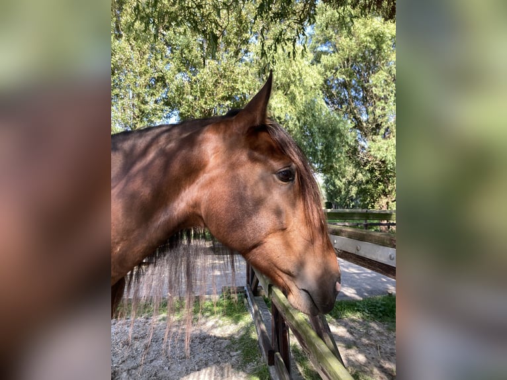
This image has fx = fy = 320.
Along the viewing direction, how far away is the brown horse? [metres] Digits only.
Answer:
0.951
